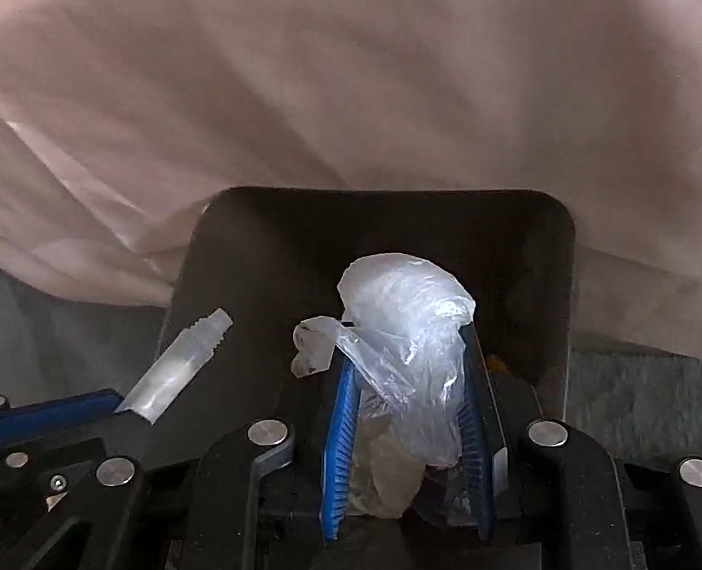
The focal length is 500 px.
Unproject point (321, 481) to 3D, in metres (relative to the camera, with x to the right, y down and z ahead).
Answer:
(-0.005, 0.032, 0.076)

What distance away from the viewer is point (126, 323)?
54.5 centimetres

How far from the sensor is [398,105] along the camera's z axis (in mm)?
159

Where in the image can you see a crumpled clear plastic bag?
[410, 333]

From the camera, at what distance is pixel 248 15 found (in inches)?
5.09

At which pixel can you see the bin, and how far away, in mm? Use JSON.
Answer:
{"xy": [239, 269], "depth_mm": 277}

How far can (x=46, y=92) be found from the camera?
0.188m

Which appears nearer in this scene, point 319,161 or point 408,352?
point 408,352

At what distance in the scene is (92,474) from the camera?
0.235ft

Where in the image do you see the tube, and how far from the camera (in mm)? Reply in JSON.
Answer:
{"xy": [182, 366], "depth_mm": 170}

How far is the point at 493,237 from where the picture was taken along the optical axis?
0.228 meters

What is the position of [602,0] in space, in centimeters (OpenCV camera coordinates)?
(5.7, -6.4, 9.0)

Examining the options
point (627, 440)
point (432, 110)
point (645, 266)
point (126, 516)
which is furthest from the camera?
point (627, 440)

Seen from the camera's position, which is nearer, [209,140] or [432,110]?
[432,110]

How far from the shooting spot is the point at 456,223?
9.14 inches

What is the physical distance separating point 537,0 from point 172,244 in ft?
0.856

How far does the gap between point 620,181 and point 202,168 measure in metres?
0.190

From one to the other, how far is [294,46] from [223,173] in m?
0.113

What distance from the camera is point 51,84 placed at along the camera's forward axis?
182 mm

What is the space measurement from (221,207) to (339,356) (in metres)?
0.181
